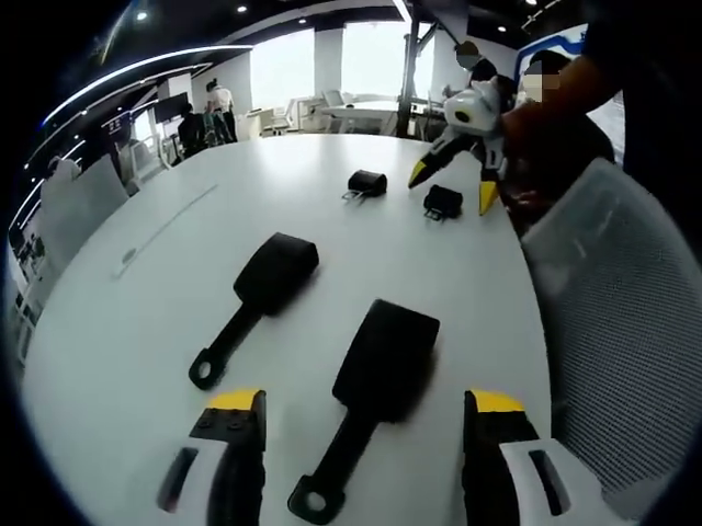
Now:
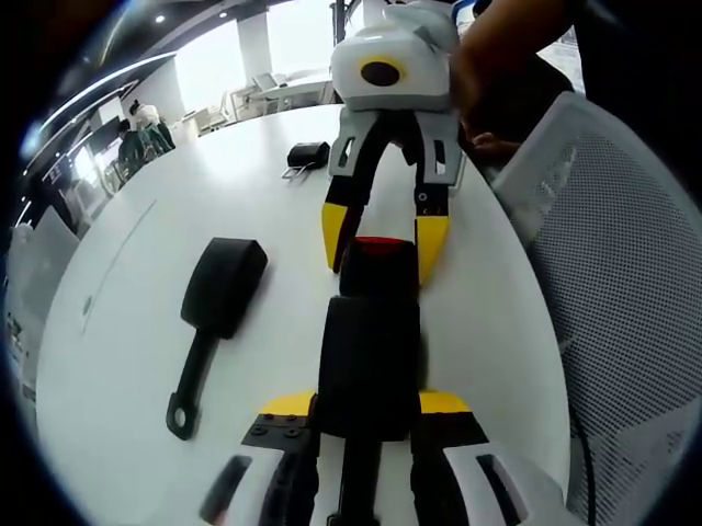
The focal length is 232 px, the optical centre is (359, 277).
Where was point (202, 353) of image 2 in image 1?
[242, 323]
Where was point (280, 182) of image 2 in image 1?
[338, 201]
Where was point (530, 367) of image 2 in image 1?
[521, 399]
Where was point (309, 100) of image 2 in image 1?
[372, 126]
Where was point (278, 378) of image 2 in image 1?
[306, 357]
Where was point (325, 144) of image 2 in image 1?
[383, 176]
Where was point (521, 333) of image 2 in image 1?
[519, 368]
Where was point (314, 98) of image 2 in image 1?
[377, 125]
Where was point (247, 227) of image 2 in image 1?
[303, 231]
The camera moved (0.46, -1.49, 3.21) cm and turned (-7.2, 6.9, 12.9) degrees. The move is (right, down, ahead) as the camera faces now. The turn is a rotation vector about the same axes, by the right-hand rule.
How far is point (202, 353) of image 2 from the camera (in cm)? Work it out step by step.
Match in image 1: (242, 323)
Lens distortion: too large to triangulate
Depth ≈ 13.2 cm
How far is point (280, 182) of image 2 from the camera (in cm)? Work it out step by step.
Match in image 1: (338, 201)
Lens distortion: too large to triangulate
Depth ≈ 25.2 cm
